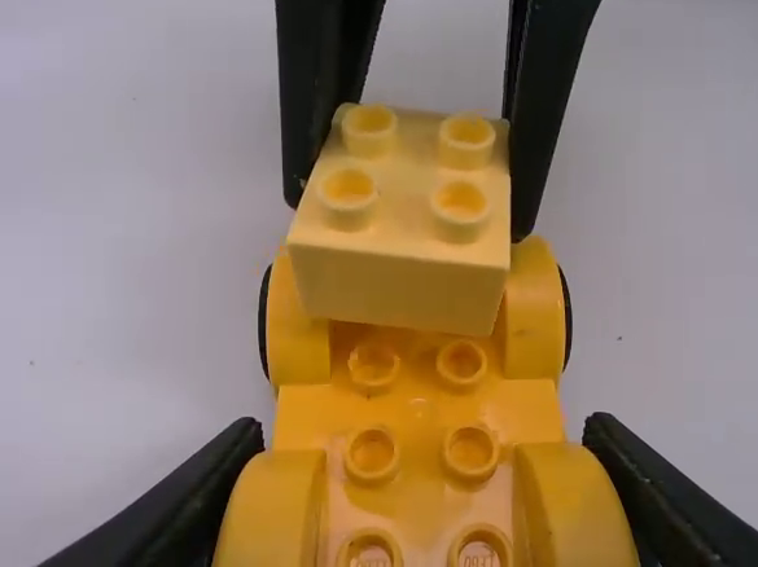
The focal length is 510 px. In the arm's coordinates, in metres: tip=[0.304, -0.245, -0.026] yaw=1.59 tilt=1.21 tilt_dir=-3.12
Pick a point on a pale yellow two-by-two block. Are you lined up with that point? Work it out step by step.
Pale yellow two-by-two block: pixel (401, 214)
Going straight down, the gripper lands at: (428, 444)
Offset right in the image ≈ -0.003 m
Offset up in the image ≈ 0.019 m
Image right, in the arm's axes = (cos(yaw), sin(yaw)) = (cos(1.59), sin(1.59)) = (-0.019, 1.000)
Image up, in the arm's axes = (-sin(yaw), cos(yaw)) = (-1.000, -0.019)
Move = offset right × image right + offset up × image up = -0.003 × (-0.019, 1.000) + 0.019 × (-1.000, -0.019) = (-0.019, -0.003) m
Target = tip + move = (0.304, -0.245) + (-0.019, -0.003) = (0.285, -0.248) m
Length of the move = √((-0.019)² + (-0.003)²) = 0.019 m
Lined up (within 0.02 m)? 0.019 < 0.02, so yes
